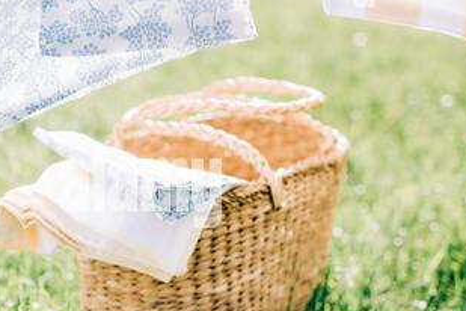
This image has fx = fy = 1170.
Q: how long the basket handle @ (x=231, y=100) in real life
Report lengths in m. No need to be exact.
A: 0.3 metres
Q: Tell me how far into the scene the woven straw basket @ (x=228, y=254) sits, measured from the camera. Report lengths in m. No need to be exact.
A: 1.5 metres
